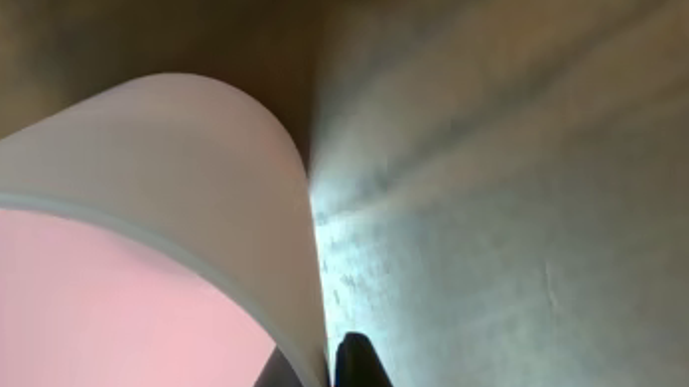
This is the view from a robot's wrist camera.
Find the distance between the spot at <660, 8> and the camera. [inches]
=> 5.4 inches
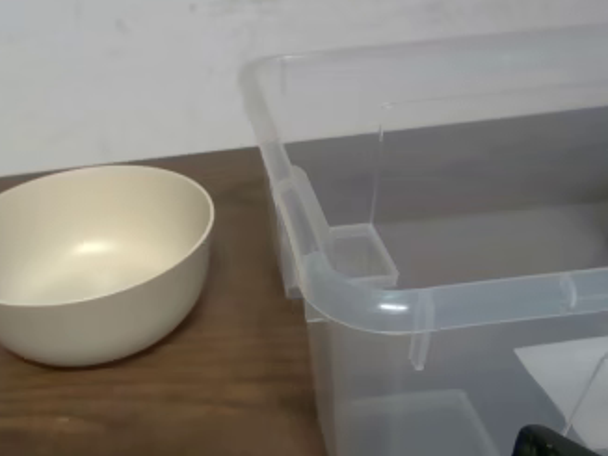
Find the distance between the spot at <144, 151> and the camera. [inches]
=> 23.0 inches
